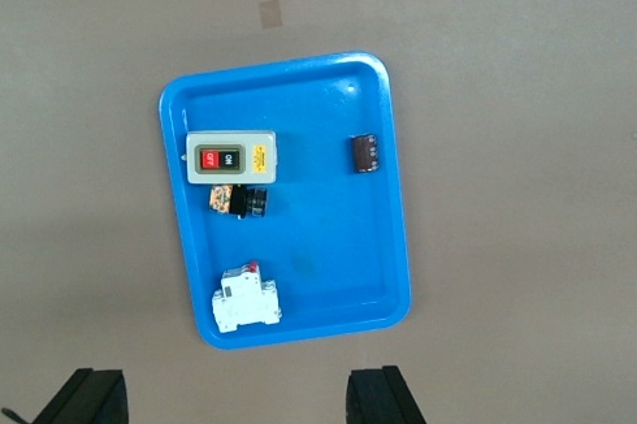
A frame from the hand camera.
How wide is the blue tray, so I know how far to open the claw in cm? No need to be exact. About 26 cm.
